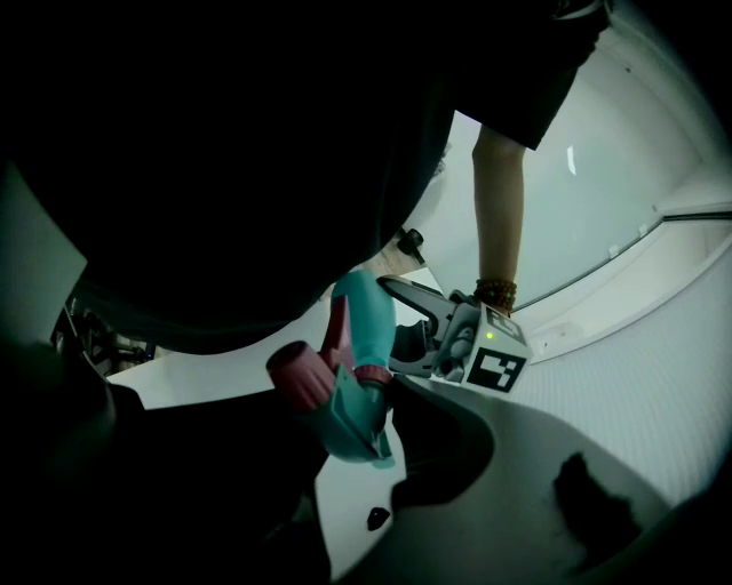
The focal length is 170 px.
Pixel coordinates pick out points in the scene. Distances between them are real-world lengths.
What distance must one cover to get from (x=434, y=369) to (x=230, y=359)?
34.4 cm

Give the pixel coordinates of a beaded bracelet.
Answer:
[499, 291]

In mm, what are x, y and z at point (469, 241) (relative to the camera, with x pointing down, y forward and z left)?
(-528, 1628, -1060)

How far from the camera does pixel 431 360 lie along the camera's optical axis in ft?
0.60

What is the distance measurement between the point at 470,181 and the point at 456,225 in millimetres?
505

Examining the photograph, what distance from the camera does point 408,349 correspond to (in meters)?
0.21

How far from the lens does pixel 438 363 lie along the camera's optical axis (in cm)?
17.5

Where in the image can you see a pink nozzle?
(295, 375)

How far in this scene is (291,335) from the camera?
1.190 ft

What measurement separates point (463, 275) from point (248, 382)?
77.28 inches

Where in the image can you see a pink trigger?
[340, 326]

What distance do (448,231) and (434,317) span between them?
1.93 meters

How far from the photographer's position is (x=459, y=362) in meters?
0.16

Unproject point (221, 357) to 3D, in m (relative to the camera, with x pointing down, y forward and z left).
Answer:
(0.121, 0.252, 0.273)

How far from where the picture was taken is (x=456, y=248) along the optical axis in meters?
1.74

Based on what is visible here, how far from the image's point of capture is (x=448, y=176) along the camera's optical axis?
1624mm

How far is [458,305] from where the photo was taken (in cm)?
15.9
